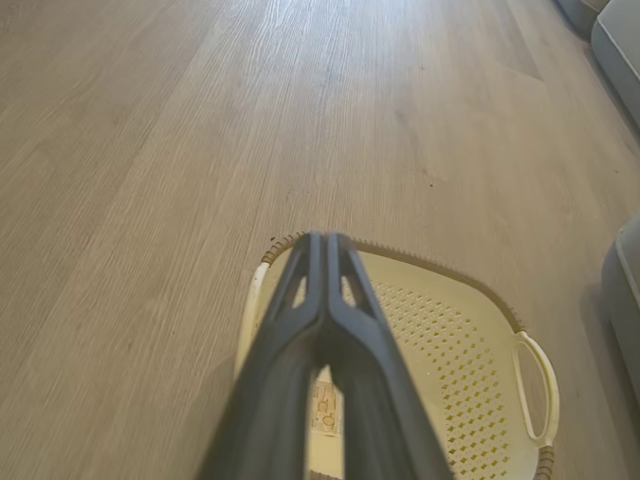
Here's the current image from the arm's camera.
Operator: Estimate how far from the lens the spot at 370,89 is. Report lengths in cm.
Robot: 99.4 centimeters
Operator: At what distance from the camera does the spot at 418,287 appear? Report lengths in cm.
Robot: 54.6 centimeters
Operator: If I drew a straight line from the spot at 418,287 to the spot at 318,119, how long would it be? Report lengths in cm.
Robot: 45.1 centimeters
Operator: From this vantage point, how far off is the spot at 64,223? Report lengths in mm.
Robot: 590 millimeters
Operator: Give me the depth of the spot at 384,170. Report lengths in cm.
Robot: 84.5 centimeters
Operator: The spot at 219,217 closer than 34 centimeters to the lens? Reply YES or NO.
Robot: NO
